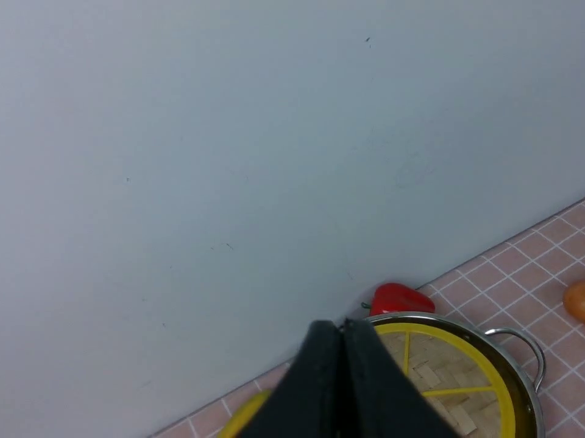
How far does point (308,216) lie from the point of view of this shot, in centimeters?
Approx. 59.8 centimeters.
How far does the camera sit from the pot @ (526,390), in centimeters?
Approx. 57.8 centimeters.
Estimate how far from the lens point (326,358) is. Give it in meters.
Approx. 0.096 meters.
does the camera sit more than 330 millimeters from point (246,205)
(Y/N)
Y.
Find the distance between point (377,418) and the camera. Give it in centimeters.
Approx. 7.8 centimeters.
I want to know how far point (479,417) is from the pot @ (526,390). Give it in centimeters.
Approx. 8.1 centimeters.
